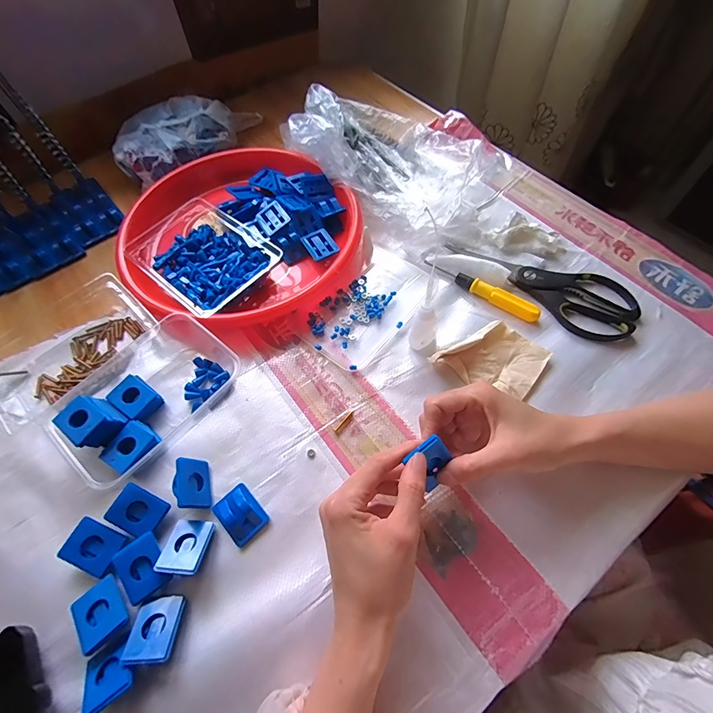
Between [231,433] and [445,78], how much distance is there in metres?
1.116

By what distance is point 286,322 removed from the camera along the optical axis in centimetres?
43.7

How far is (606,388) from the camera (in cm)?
38.5

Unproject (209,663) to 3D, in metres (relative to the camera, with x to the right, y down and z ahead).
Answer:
(-0.113, 0.236, 0.289)

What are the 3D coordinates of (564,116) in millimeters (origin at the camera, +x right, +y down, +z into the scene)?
(662, -764, 1198)

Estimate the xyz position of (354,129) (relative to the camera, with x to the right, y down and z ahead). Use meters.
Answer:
(-0.003, -0.321, 0.531)

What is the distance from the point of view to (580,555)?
1.022 ft

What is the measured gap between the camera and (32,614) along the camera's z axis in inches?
11.99

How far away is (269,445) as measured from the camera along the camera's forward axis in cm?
37.1

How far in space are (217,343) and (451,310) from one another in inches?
10.35

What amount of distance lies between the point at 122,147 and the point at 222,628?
23.76 inches

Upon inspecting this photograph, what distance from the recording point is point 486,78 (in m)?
1.025

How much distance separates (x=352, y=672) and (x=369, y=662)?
1.1 centimetres

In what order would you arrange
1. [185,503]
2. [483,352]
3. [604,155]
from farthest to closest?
1. [604,155]
2. [483,352]
3. [185,503]

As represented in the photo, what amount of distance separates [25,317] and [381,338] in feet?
1.429

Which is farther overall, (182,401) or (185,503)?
(182,401)

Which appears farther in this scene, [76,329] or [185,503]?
[76,329]

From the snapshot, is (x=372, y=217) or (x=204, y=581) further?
(x=372, y=217)

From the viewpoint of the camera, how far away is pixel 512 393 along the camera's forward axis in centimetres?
37.8

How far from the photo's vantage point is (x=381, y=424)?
1.230ft

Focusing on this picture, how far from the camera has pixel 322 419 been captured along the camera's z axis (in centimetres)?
38.0

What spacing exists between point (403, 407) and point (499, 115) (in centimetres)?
113.2

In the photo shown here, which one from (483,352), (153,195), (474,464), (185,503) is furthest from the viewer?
(153,195)
